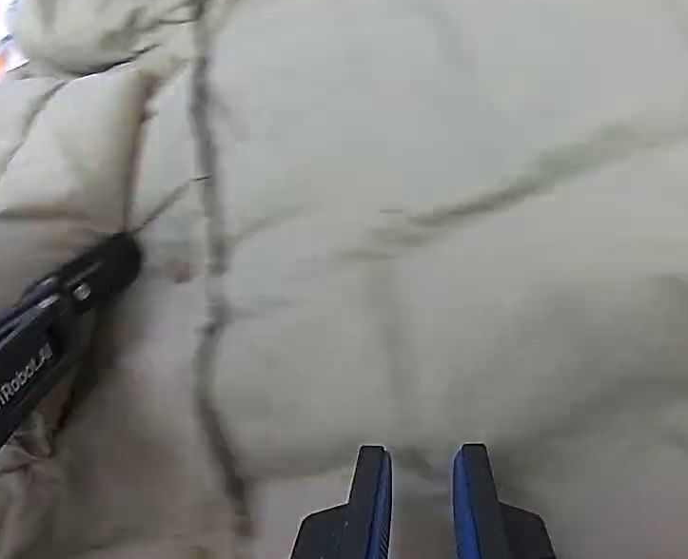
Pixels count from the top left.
Between pixel column 289, row 474 and pixel column 302, row 226, which is further from where the shot was taken?
pixel column 302, row 226

Between pixel column 648, row 554 and pixel column 415, row 500, which is further from where the shot was taken?
pixel column 415, row 500

Between pixel column 44, row 312 and pixel column 597, row 194, which is further from where the shot was taken?
pixel column 44, row 312

Tell me the distance from the camera to pixel column 555, row 69. Give it in cm. Number only.
14.7

In three-dimensional space, how far apart are pixel column 44, row 312 and pixel column 415, row 500 in cm? Number only.
11.4

Between pixel column 302, row 226 and pixel column 648, row 554, what's the distance in cm? Number only.
13.0

